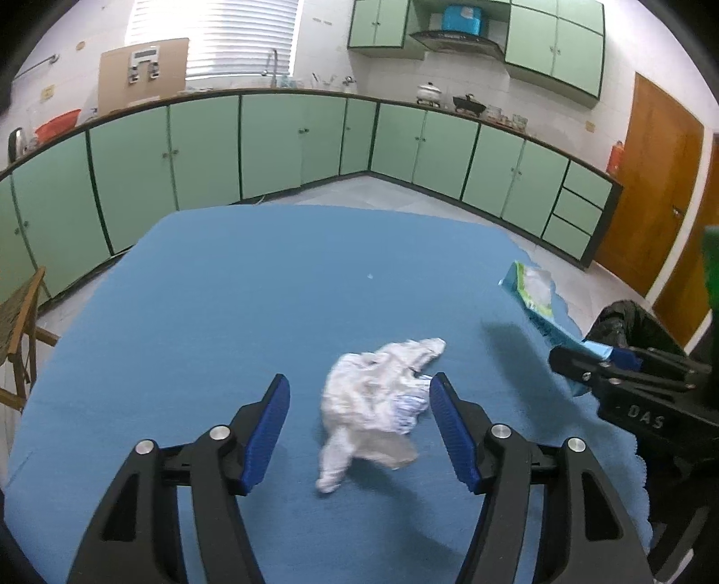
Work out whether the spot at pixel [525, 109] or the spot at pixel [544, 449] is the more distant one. The farther one is the spot at pixel [525, 109].
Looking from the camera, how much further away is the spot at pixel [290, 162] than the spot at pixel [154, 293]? It's 1447mm deeper.
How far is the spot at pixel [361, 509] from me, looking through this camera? 115mm.
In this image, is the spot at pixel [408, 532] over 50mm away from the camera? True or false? True
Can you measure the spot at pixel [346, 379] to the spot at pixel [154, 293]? That's roughly 210mm.
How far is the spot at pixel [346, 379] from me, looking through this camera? The depth is 153mm.
